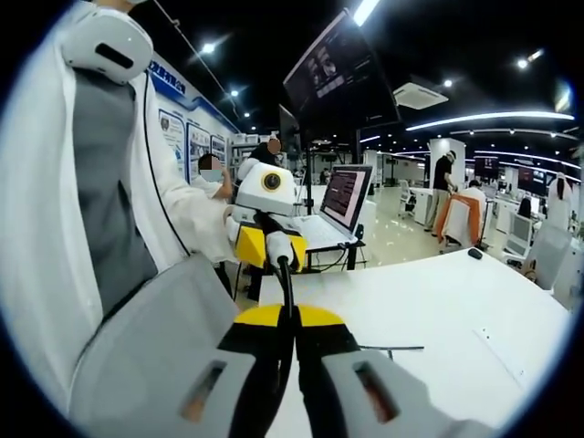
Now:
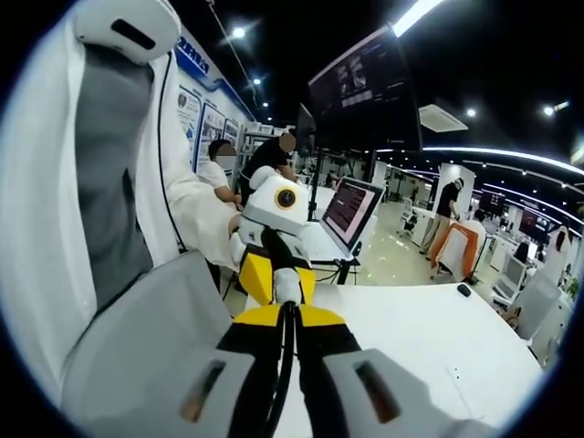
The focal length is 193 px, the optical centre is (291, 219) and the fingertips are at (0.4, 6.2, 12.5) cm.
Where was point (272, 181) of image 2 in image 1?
[257, 168]
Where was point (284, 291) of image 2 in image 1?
[275, 247]
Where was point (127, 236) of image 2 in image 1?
[127, 239]
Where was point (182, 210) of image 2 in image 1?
[178, 214]
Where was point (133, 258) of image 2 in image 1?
[135, 260]
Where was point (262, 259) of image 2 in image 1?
[255, 230]
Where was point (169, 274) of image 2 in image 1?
[173, 277]
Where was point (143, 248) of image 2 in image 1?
[145, 253]
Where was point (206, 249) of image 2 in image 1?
[206, 247]
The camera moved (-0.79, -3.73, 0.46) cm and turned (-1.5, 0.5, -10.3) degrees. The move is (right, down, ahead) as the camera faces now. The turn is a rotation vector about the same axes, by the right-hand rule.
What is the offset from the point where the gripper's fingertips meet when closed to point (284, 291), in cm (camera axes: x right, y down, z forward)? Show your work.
Same point in image 1: (275, 247)
Lens distortion: small
Without the rotation = (275, 247) rotated by (1.5, -0.5, 10.3) degrees = (269, 238)
Disparity in y = 238 - 291 = -53 px
Pixels from centre = 238 - 219 = 19 px
Depth = (focal length * move down - pixels from centre * move ahead) / disparity = (193 * (-3.73) - 19 * 0.46) / (-53) = (-719.89 - 8.74) / (-53) = -728.63 / (-53) = 13.7 cm
Right of the camera: about -0.6 cm
Down from the camera: about 5.4 cm
Offset = (right, down, depth) - fingertips = (-0.6, 5.4, 13.7) - (0.4, 6.2, 12.5) = (-1.0, -0.8, 1.2) cm
Would closing now pinch that exact spot? maybe
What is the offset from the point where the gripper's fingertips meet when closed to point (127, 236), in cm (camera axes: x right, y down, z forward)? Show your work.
Same point in image 1: (127, 239)
Lens distortion: too large to triangulate
Depth by eye: about 19.4 cm
Right of the camera: about -22.8 cm
Down from the camera: about 2.4 cm
Offset = (right, down, depth) - fingertips = (-22.8, 2.4, 19.4) - (0.4, 6.2, 12.5) = (-23.2, -3.8, 6.9) cm
Would closing now pinch that exact spot? no
